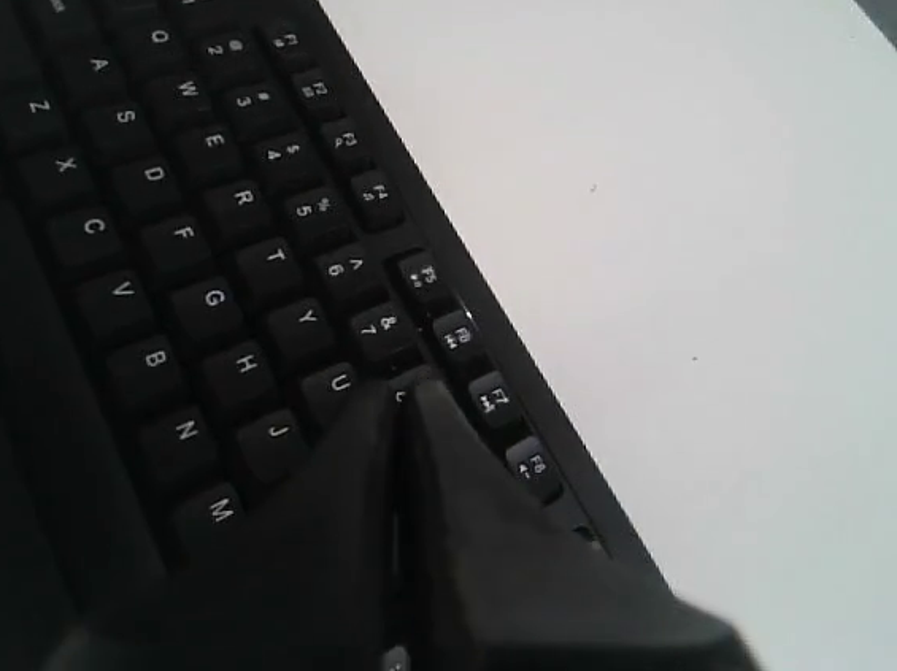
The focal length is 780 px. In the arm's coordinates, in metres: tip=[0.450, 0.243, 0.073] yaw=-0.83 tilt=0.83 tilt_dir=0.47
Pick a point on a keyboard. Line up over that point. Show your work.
Keyboard: at (164, 230)
Going straight down, the gripper lands at: (283, 534)
Gap right in the image ≈ -0.039 m
Gap up in the image ≈ 0.068 m
Image right, in the arm's axes = (cos(yaw), sin(yaw)) = (cos(-0.83), sin(-0.83)) = (0.675, -0.738)
Image up, in the arm's axes = (-sin(yaw), cos(yaw)) = (0.738, 0.675)
Move = gap right × image right + gap up × image up = -0.039 × (0.675, -0.738) + 0.068 × (0.738, 0.675) = (0.024, 0.075) m
Target = tip + move = (0.450, 0.243) + (0.024, 0.075) = (0.474, 0.318) m
Distance to move = √(0.024² + 0.075²) = 0.079 m
Lined up before moving (within 0.02 m)? 0.079 ≥ 0.02, so no
